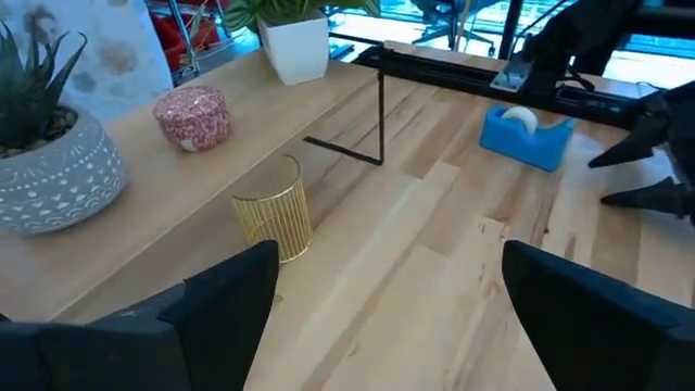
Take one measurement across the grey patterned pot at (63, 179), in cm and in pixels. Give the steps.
True size ≈ 5.7 cm
Edge pixels: (32, 151), (83, 218)
Size in the image = √((83 − 32)² + (218 − 151)²) = 84 px
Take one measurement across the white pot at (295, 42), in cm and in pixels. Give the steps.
True size ≈ 7.0 cm
Edge pixels: (267, 53), (328, 44)
Size in the image = √((328 − 267)² + (53 − 44)²) = 62 px
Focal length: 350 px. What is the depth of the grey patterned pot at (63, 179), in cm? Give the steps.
Distance from the camera = focal length × true size / size in the image = 350 × 5.7 / 84 = 23.8 cm
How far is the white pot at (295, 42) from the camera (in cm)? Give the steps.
Distance from the camera = focal length × true size / size in the image = 350 × 7.0 / 62 = 39.5 cm
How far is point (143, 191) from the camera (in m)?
0.289
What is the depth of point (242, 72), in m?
0.455
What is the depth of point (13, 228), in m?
0.239
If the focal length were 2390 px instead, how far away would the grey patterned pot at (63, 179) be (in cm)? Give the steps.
Distance from the camera = focal length × true size / size in the image = 2390 × 5.7 / 84 = 162.2 cm
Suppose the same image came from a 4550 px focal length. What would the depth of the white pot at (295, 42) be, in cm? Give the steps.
Distance from the camera = focal length × true size / size in the image = 4550 × 7.0 / 62 = 513.7 cm
